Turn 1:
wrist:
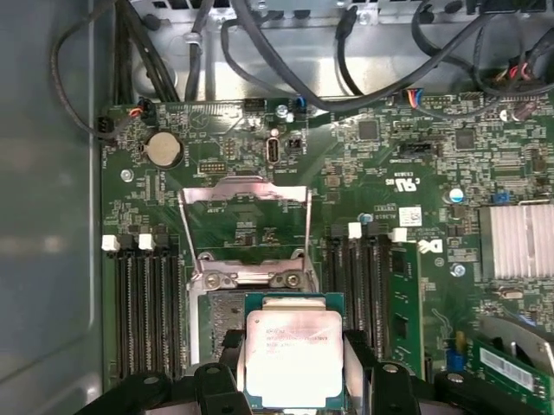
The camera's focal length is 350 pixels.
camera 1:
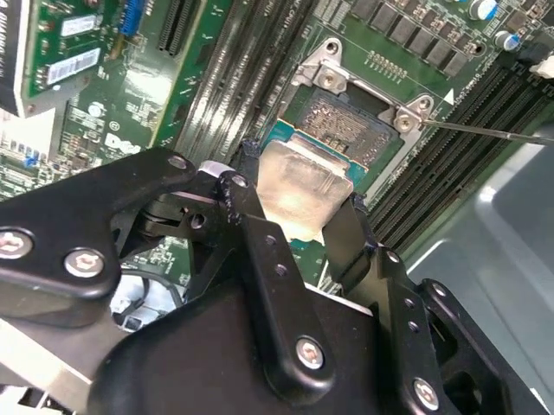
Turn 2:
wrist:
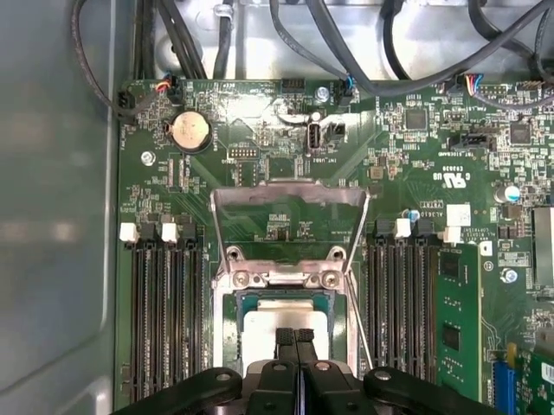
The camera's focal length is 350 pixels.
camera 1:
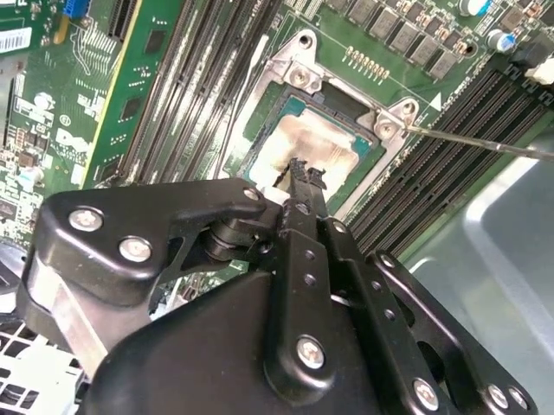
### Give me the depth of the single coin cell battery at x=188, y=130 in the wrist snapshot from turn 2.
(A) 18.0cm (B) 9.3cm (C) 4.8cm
(A) 18.0cm

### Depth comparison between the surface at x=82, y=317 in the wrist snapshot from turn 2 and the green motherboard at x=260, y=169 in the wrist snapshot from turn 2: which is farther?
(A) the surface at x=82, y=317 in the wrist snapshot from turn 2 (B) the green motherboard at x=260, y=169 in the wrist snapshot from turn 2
(B) the green motherboard at x=260, y=169 in the wrist snapshot from turn 2

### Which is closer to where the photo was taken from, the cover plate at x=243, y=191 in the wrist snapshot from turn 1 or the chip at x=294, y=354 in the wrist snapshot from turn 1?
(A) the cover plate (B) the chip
(B) the chip

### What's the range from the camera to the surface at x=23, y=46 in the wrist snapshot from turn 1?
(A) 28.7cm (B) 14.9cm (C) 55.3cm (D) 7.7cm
(B) 14.9cm

